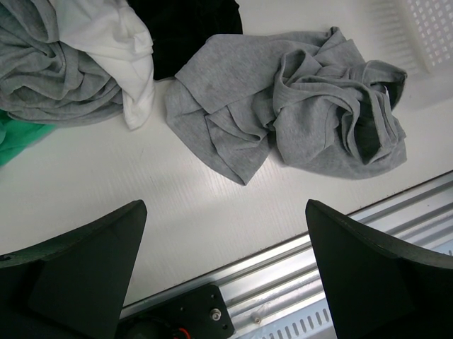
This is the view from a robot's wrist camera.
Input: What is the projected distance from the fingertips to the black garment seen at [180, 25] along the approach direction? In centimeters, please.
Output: 26.8
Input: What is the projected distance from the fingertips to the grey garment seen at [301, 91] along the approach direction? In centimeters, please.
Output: 17.2
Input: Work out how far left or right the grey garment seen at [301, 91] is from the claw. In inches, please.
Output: 3.1 to the right
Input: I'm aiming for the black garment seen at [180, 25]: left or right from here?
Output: left
